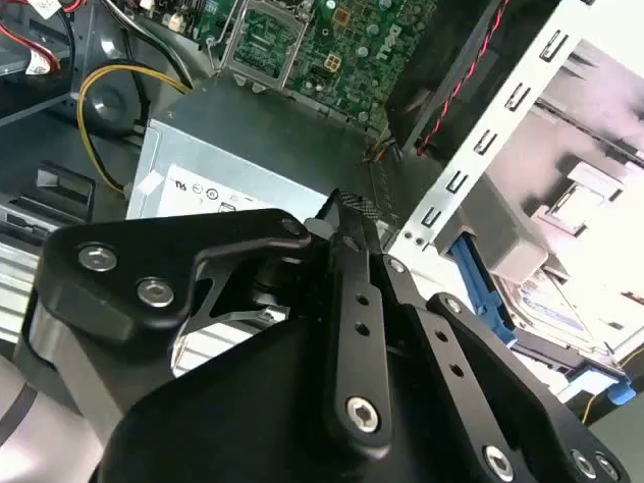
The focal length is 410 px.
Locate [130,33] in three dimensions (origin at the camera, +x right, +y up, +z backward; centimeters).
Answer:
(-14.7, 16.1, -30.7)

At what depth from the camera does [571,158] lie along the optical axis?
352 mm

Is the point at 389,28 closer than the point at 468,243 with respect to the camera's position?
Yes

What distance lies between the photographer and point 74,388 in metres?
0.070

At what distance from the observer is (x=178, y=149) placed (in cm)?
20.5

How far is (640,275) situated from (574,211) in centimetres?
14.1

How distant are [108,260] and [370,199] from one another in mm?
181

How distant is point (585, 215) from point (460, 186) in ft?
0.815

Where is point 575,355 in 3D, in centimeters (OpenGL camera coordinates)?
(17.5, -7.9, -27.8)

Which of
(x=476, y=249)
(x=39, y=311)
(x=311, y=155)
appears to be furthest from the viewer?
(x=476, y=249)

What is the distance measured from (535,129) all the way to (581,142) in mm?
43

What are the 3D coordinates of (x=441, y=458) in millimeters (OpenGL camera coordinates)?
(21, -38, -70)

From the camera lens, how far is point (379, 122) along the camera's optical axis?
1.091 ft

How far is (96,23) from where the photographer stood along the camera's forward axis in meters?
0.306

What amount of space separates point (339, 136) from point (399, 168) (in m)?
0.055

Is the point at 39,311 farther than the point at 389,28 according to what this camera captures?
No

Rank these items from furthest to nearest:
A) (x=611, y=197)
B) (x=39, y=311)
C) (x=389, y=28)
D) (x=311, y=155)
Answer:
1. (x=611, y=197)
2. (x=389, y=28)
3. (x=311, y=155)
4. (x=39, y=311)

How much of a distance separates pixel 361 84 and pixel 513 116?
16.6 cm

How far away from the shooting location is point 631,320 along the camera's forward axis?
0.463 m

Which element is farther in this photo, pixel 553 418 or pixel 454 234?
pixel 454 234

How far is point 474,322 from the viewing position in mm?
112

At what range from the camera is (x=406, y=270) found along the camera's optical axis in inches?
5.04

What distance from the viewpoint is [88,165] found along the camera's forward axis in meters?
0.304
